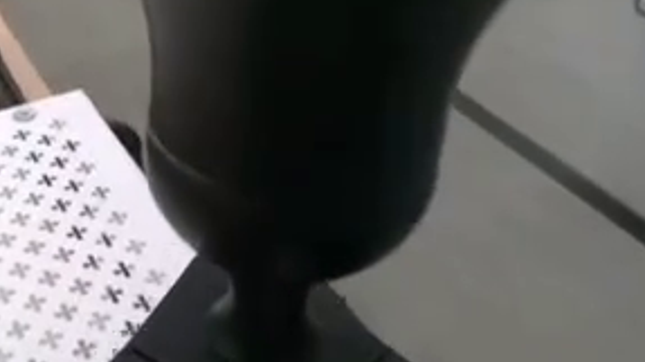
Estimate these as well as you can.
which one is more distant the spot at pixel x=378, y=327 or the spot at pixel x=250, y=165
The spot at pixel x=378, y=327.
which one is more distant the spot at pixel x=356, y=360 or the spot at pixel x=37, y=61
The spot at pixel x=37, y=61.
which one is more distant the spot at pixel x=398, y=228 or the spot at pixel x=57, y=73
The spot at pixel x=57, y=73.
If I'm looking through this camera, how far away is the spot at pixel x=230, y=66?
0.065 m.
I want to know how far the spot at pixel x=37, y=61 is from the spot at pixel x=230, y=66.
2.180 m.
